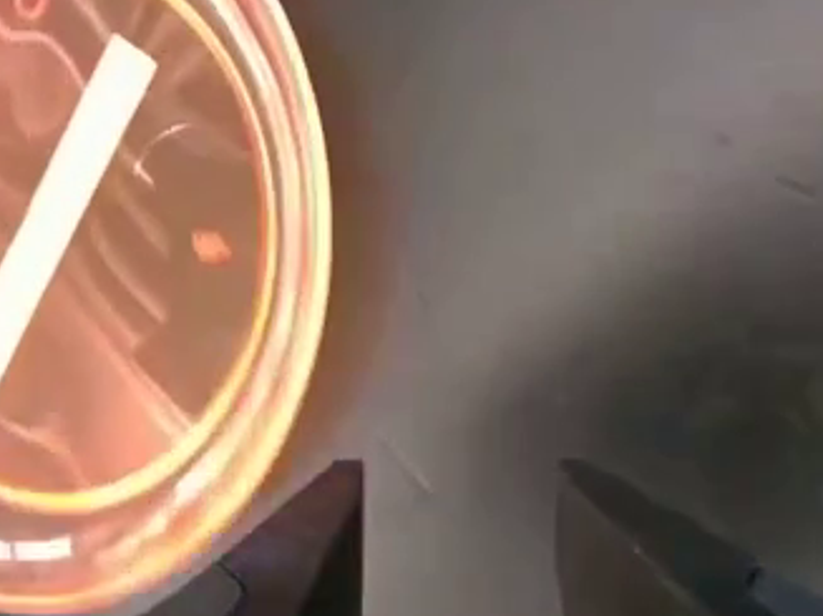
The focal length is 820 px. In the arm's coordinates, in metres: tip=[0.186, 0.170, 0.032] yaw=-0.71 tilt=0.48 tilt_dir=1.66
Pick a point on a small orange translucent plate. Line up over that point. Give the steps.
Small orange translucent plate: at (21, 242)
Where the gripper would land: (515, 451)
Gap right in the picture ~ -0.110 m
Gap up in the picture ~ 0.042 m
Picture right, in the arm's axes = (cos(yaw), sin(yaw)) = (cos(-0.71), sin(-0.71)) = (0.758, -0.652)
Picture up, in the arm's axes = (-sin(yaw), cos(yaw)) = (0.652, 0.758)
Move = gap right * picture right + gap up * picture up = -0.110 * (0.758, -0.652) + 0.042 * (0.652, 0.758) = (-0.056, 0.104) m
Target = tip + move = (0.186, 0.170) + (-0.056, 0.104) = (0.130, 0.274) m
Length of the move = sqrt((-0.056)**2 + 0.104**2) = 0.118 m
Lined up before moving (within 0.02 m)? 0.118 >= 0.02, so no
